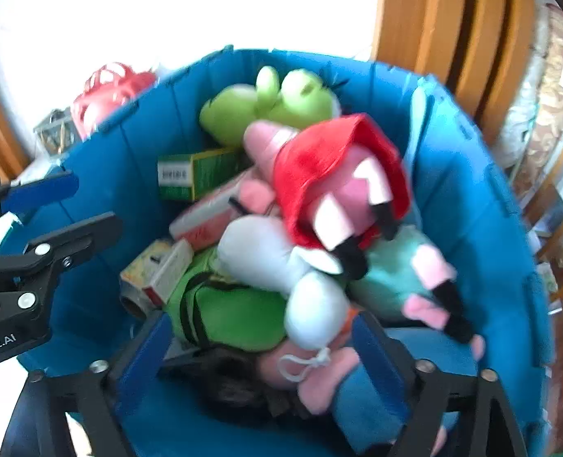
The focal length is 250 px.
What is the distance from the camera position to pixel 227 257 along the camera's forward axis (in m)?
0.20

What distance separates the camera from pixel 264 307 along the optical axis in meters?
0.21

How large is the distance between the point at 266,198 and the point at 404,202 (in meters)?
0.12

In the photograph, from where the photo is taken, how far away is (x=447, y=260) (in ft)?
0.72

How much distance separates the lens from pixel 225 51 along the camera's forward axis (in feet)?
1.22

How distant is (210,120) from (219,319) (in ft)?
0.91

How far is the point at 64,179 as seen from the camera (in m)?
0.12

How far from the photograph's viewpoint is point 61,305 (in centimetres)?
16.3

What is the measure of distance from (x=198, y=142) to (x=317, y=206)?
27.0 cm

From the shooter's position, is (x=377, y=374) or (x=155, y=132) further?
(x=155, y=132)

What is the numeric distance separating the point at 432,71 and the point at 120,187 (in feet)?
2.38

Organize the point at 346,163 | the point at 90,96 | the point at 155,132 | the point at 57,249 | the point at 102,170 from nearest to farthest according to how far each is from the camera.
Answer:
the point at 57,249 → the point at 346,163 → the point at 102,170 → the point at 155,132 → the point at 90,96

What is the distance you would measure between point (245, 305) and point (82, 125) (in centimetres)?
78.9

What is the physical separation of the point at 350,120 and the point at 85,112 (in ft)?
2.56

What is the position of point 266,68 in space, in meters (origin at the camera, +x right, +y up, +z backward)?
(-0.016, 0.222, -0.299)

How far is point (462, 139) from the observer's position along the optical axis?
0.753 ft

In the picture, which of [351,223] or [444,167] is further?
[444,167]

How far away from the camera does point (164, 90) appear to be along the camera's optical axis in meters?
0.26

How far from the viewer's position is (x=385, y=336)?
87 mm

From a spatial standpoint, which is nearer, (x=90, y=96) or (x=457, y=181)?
(x=457, y=181)

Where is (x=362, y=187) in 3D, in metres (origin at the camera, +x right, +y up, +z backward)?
(0.058, 0.030, -0.174)

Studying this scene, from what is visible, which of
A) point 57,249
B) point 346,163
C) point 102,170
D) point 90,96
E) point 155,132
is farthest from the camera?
point 90,96

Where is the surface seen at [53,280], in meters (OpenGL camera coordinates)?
(-0.090, -0.019, -0.068)
